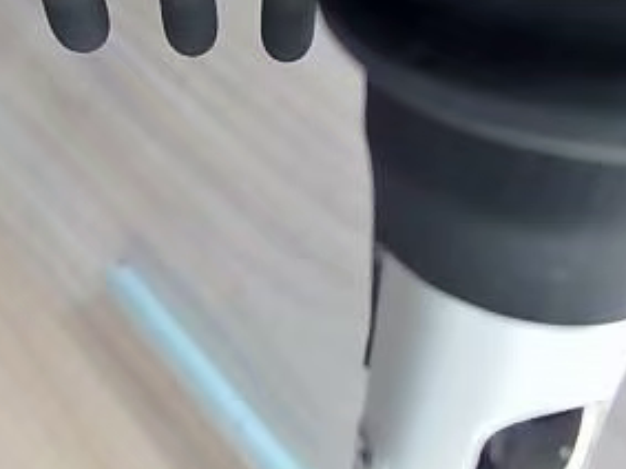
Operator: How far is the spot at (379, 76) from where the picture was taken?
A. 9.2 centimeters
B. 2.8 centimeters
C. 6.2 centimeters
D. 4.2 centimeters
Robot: C.
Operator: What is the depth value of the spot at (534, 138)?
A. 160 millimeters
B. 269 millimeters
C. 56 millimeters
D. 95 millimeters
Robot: C.
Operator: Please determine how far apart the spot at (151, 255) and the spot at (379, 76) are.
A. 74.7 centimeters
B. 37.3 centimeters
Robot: B.
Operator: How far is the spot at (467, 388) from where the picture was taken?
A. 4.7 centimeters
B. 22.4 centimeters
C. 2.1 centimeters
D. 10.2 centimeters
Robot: D.
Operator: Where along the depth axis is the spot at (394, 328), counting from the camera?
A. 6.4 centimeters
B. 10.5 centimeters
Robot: B.
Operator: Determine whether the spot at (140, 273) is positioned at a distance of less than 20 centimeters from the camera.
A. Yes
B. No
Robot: B.
